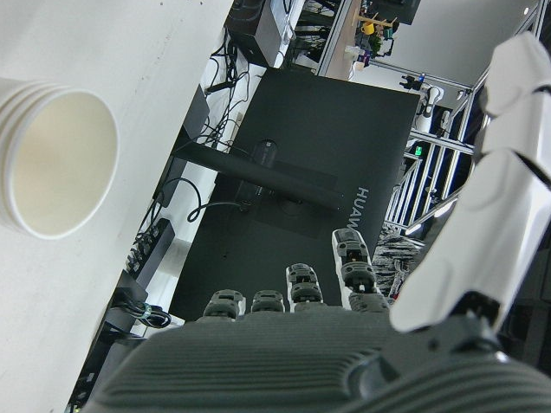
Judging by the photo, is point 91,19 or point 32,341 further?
point 32,341

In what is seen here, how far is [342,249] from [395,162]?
517 mm

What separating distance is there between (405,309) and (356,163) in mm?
635

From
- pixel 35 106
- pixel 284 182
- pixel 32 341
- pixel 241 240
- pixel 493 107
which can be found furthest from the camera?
pixel 241 240

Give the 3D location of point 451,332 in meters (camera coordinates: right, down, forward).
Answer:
(0.034, 0.024, 0.077)

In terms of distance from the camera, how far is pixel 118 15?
0.388 m

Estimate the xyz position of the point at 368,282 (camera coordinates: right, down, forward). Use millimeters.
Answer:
(46, 38, 199)

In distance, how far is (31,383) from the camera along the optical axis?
42.5 cm

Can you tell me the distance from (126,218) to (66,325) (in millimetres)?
142

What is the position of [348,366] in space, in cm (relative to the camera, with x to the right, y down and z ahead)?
(1.5, 3.2, 8.0)

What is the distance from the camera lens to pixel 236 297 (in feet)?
0.608

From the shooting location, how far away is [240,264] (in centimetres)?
70.0

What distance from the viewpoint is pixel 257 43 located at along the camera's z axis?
0.871m

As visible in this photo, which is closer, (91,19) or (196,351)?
(196,351)

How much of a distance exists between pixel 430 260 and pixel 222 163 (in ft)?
1.887

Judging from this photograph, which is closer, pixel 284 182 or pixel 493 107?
pixel 493 107

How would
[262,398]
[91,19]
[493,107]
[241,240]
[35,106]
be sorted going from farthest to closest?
[241,240], [91,19], [35,106], [493,107], [262,398]

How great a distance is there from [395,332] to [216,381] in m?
0.039

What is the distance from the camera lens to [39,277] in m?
0.391

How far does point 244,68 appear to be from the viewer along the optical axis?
0.999 m

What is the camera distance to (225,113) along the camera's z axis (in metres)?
0.952

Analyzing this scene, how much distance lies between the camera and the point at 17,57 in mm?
298

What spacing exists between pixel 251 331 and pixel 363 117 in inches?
26.87
